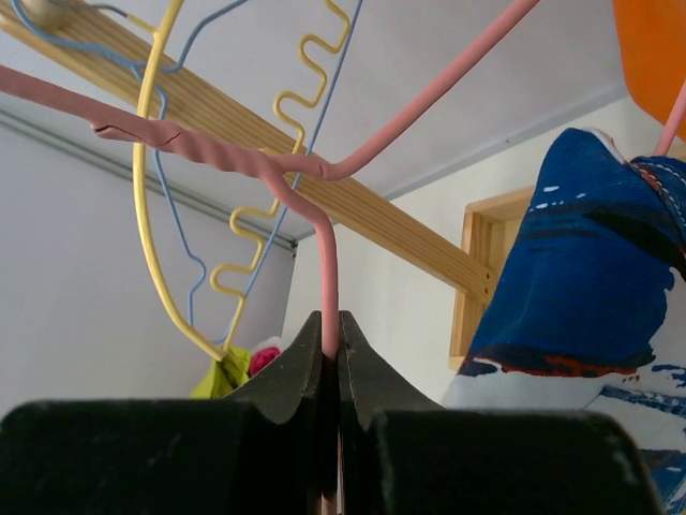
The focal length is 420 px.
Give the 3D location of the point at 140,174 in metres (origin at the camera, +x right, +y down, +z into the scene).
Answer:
(-0.136, -0.058, 0.281)

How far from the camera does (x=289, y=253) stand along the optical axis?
113.3 cm

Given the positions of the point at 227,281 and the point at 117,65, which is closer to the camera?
the point at 117,65

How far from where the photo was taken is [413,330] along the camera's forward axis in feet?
2.198

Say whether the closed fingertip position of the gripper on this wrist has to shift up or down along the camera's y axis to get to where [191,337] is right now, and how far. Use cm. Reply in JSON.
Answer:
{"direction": "down", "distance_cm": 3.7}

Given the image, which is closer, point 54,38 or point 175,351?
point 54,38

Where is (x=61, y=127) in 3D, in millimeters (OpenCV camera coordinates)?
(-536, -255, 791)

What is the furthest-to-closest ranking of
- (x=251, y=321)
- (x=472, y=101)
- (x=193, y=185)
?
(x=251, y=321), (x=193, y=185), (x=472, y=101)

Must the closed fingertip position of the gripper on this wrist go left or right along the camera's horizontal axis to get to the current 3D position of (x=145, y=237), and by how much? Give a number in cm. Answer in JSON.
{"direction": "left", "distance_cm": 13.3}

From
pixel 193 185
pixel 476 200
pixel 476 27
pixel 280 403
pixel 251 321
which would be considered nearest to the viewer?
pixel 280 403

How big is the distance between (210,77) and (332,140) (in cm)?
21.9

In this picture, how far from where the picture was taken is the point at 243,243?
105.2 centimetres

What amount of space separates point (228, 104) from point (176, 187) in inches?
25.91

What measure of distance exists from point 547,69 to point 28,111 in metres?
0.873

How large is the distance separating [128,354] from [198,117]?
26.10 inches

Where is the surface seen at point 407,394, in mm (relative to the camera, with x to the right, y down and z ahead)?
(12, 25, 78)

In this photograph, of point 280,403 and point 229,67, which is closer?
point 280,403

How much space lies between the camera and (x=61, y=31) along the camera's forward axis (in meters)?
0.274

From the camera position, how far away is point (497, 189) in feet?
2.105

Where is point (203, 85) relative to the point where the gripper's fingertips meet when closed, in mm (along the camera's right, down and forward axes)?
(-108, -160, 184)

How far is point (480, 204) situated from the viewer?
0.590 meters

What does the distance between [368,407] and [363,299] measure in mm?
724

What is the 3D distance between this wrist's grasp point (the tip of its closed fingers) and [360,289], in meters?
0.662

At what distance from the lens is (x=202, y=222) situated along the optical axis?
0.990 metres

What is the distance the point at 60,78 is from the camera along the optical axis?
684mm

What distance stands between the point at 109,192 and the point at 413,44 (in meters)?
0.677

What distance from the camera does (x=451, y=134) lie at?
68.1 cm
